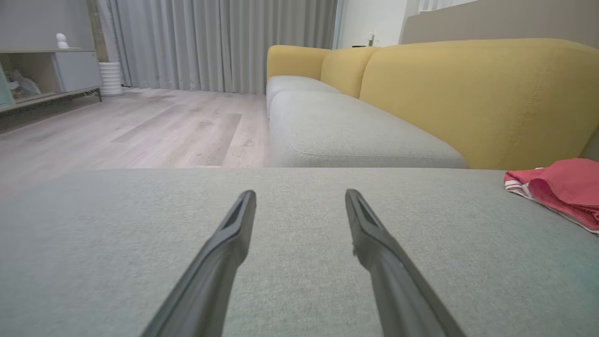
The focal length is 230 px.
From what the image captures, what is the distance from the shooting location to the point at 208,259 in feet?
0.22

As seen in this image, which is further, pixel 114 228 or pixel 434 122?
pixel 434 122

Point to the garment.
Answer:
(561, 186)

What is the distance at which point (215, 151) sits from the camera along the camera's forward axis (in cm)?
135.2

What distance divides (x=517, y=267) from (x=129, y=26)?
409.6 cm

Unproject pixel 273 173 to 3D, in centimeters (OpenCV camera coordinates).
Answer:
(-4.1, -0.8, 37.1)

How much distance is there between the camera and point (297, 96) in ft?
3.90

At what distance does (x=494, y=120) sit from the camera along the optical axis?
0.63 meters

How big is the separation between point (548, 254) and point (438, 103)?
0.74m

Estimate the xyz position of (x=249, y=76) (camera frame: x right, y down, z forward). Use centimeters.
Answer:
(-72.4, -147.5, 326.1)

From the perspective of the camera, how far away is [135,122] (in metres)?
1.72

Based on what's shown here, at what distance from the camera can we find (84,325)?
14.4cm

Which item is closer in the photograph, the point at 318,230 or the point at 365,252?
the point at 365,252

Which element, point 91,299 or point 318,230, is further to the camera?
point 318,230

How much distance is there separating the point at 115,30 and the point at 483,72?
13.029 feet

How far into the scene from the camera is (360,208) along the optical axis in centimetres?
9.1

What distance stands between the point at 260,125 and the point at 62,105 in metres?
1.93

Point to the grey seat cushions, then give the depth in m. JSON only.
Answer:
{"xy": [346, 135], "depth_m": 0.652}

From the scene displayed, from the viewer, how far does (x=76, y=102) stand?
7.027 ft
